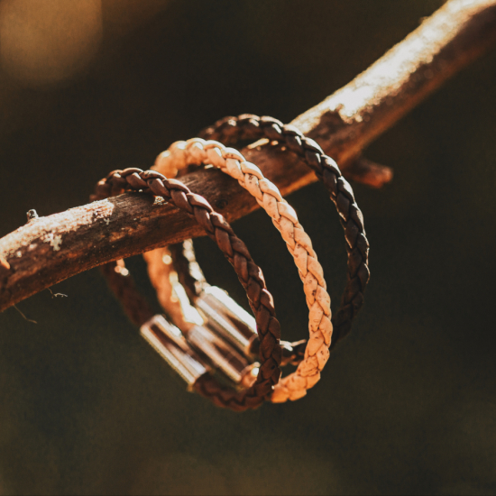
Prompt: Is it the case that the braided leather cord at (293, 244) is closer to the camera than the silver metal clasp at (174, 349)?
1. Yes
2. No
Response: 1

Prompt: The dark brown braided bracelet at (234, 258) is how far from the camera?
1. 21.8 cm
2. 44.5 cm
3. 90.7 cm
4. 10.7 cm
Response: 4

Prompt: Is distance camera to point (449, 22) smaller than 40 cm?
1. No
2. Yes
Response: 2

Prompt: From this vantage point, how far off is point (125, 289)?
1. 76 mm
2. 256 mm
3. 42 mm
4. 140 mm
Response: 4

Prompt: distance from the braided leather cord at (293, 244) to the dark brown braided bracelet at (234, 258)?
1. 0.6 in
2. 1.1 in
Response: 1

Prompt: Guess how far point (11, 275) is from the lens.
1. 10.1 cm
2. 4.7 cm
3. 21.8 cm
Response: 1

